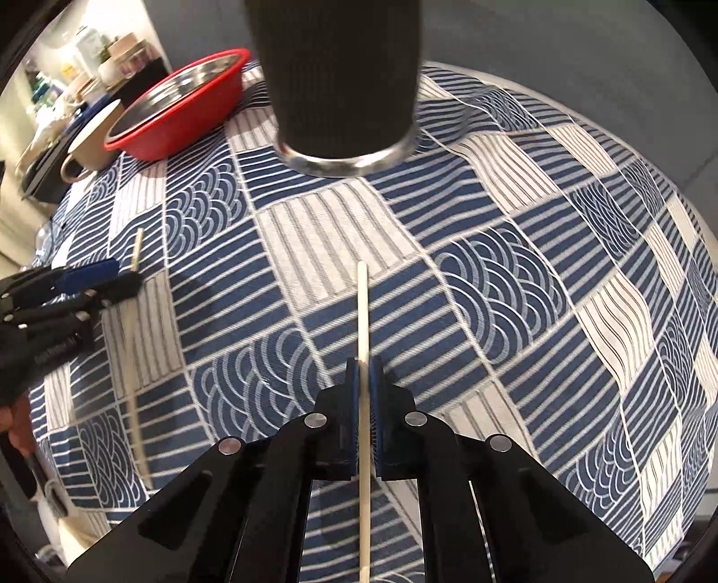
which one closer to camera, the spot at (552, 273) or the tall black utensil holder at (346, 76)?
The tall black utensil holder at (346, 76).
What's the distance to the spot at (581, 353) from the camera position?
12 cm.
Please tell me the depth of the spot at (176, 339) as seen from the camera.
14 cm.
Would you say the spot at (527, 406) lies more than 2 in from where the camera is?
Yes.
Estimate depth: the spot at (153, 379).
13 cm.
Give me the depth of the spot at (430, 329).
14 cm.
